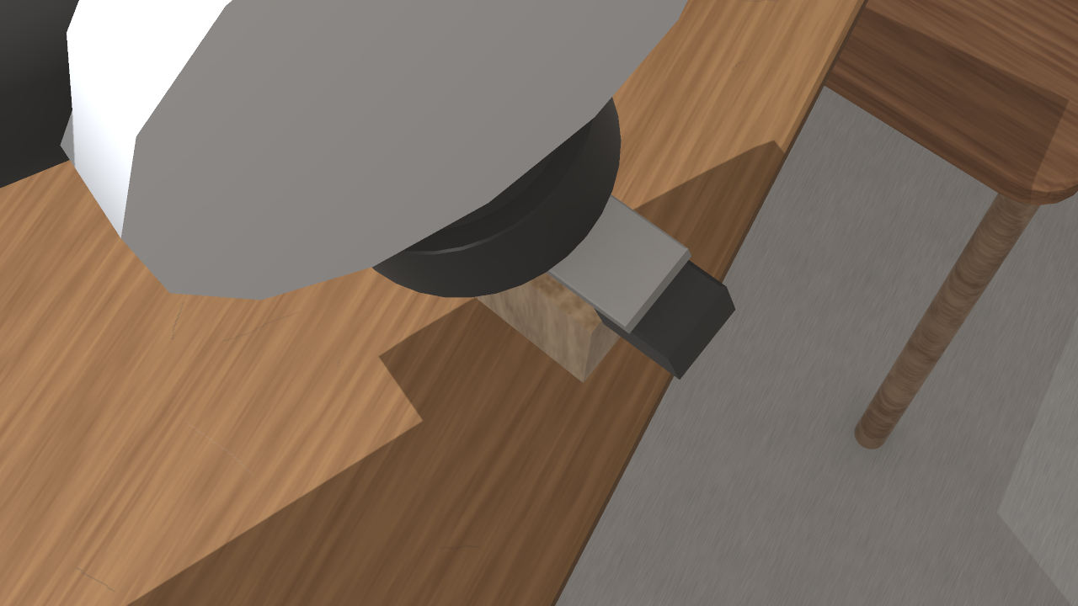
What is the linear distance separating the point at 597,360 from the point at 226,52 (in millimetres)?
302

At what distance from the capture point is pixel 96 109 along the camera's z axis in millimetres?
247

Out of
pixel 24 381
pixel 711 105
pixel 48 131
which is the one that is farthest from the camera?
pixel 711 105

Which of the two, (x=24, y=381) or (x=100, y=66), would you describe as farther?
(x=24, y=381)

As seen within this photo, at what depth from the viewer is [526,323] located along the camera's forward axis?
513 mm

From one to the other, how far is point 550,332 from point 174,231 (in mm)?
234

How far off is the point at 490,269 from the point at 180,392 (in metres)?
0.250

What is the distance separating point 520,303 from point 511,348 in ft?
0.507

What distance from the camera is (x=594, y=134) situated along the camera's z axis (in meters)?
0.389

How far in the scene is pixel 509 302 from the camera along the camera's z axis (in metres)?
0.499

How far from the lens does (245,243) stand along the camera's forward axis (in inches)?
11.05

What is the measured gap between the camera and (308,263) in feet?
0.981

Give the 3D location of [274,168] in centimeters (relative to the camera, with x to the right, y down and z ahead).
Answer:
(-3.7, -1.9, 26.8)

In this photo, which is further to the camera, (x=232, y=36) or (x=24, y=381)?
(x=24, y=381)

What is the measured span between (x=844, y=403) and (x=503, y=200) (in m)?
1.313

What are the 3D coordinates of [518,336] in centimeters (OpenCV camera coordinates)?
(-0.7, 1.1, 63.9)

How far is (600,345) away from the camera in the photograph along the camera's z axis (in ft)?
1.617

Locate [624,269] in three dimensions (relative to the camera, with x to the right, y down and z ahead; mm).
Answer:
(18, -7, 405)

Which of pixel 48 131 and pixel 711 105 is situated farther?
pixel 711 105

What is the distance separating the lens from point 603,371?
636 millimetres

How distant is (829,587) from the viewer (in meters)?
1.583

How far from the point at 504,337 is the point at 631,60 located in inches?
13.17

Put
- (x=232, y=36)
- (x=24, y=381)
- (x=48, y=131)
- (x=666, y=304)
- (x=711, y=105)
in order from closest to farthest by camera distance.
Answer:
(x=232, y=36)
(x=48, y=131)
(x=666, y=304)
(x=24, y=381)
(x=711, y=105)
